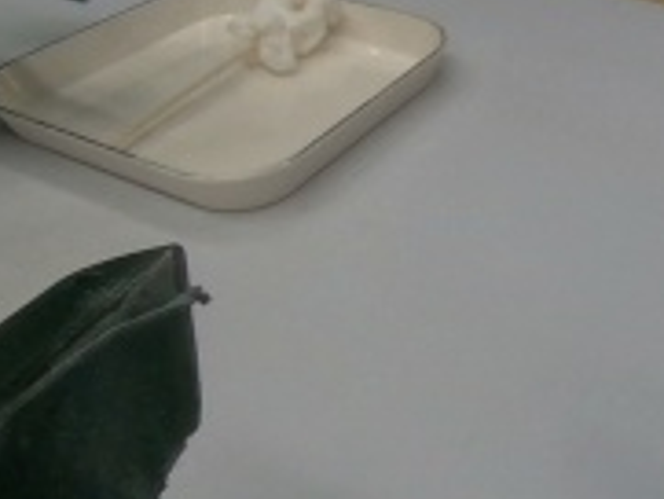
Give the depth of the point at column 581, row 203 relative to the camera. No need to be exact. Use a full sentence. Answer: The depth of the point at column 581, row 203 is 27 cm.
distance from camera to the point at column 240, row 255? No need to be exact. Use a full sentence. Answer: Relative to the camera, the point at column 240, row 255 sits at a depth of 27 cm.
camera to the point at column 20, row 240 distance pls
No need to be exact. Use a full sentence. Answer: Measured from the camera, the point at column 20, row 240 is 29 cm away.
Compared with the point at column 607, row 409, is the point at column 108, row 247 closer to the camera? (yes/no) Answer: no
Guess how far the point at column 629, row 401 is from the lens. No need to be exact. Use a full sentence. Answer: From the lens, the point at column 629, row 401 is about 20 cm away.
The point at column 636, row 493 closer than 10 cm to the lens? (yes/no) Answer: no
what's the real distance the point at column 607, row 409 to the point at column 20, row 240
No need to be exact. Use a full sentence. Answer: The estimated distance from the point at column 20, row 240 to the point at column 607, row 409 is 20 cm.
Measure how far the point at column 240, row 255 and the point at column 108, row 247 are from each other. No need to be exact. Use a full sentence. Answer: Going straight from the point at column 240, row 255 to the point at column 108, row 247 covers 4 cm.
